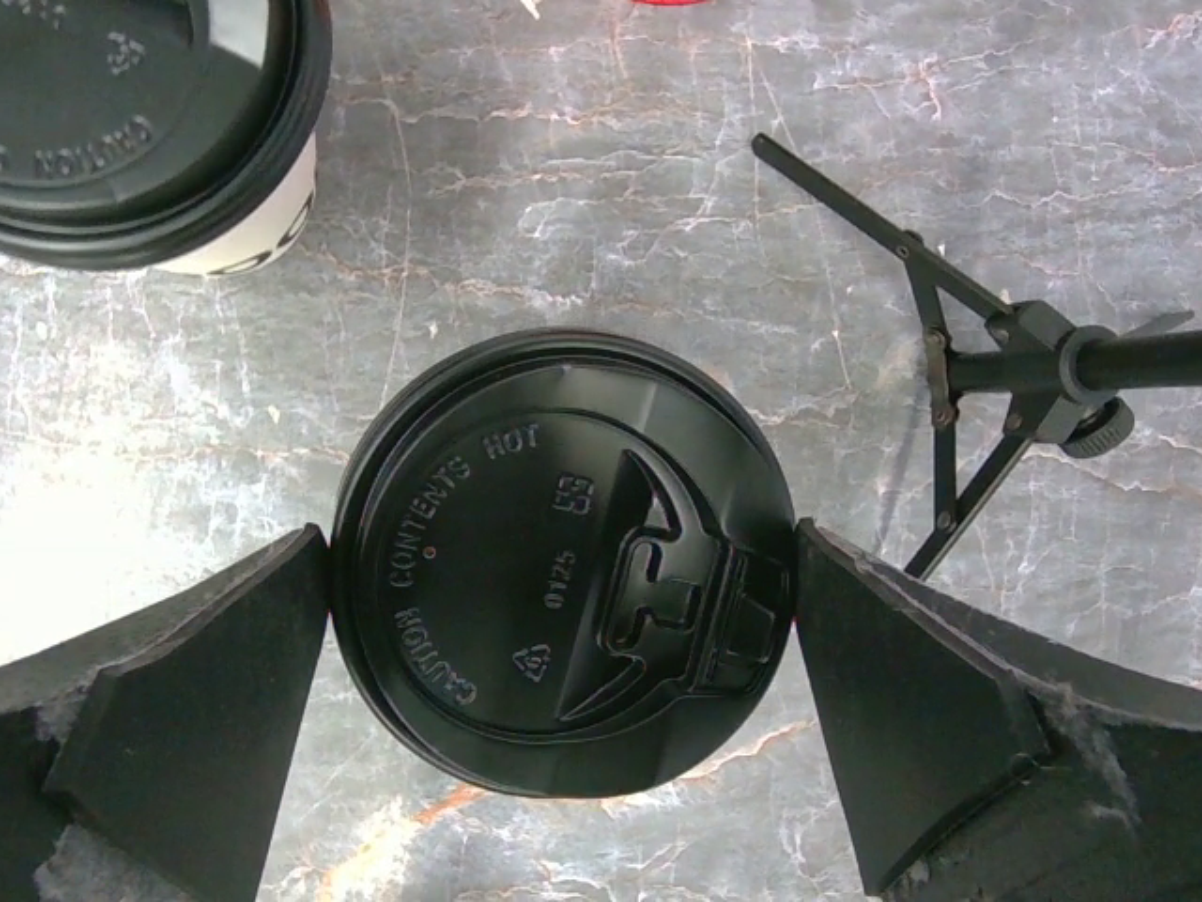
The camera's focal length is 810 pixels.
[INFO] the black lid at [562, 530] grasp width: 8.0cm.
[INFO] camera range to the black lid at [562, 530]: 13.9cm.
